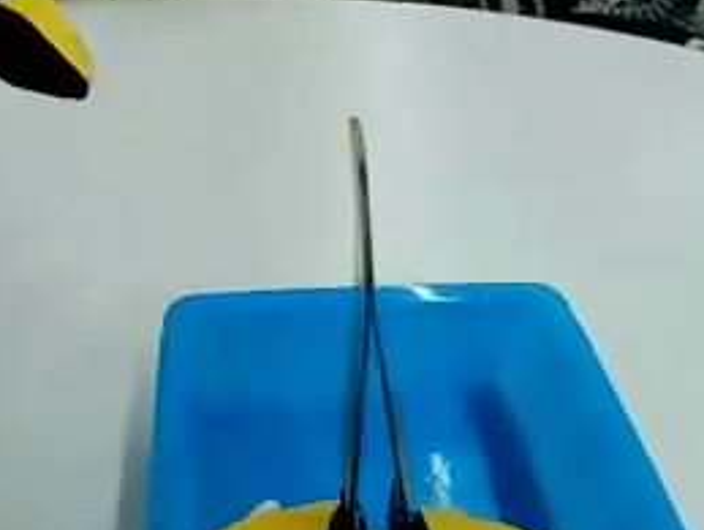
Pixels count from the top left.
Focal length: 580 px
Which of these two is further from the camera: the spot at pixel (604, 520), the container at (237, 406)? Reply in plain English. Between the spot at pixel (604, 520) and the container at (237, 406), the object deeper in the scene is the container at (237, 406).
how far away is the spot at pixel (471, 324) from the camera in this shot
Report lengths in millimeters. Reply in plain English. The range from the camera to the spot at pixel (471, 324) is 181 millimeters.
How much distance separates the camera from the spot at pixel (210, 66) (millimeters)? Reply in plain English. The spot at pixel (210, 66) sits 439 millimeters from the camera.
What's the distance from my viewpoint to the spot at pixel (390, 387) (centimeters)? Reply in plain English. Measured from the camera, the spot at pixel (390, 387) is 19.2 centimeters away.
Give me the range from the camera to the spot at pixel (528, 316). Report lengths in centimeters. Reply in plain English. The spot at pixel (528, 316) appears at a camera distance of 17.7 centimeters.
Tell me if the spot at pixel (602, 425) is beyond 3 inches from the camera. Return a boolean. true
